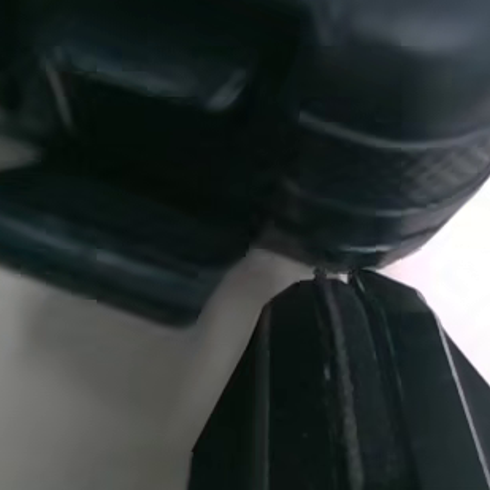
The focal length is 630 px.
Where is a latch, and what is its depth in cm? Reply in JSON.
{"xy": [95, 240], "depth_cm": 6.3}
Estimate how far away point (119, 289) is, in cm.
6.4
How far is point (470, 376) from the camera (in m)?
0.066
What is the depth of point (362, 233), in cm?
6.8
